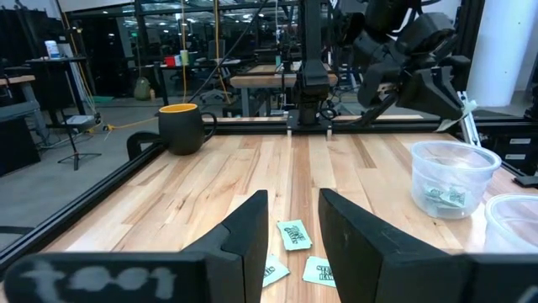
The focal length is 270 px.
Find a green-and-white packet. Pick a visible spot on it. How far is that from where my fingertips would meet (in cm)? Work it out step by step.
Where the fingertips would meet: at (296, 201), depth ~ 11.0 cm
Green-and-white packet: at (294, 234), depth ~ 36.3 cm
Ahead = object depth - fingertip depth = 36.3 - 11.0 = 25.3 cm
Right of the fingertips ~ 2.1 cm
Down from the fingertips ~ 8.8 cm
Distance = sqrt(ahead**2 + right**2 + down**2) = sqrt(25.3**2 + 2.1**2 + 8.8**2) = 26.9 cm
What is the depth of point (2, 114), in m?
2.504
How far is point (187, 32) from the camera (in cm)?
400.1
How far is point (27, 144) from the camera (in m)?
2.727
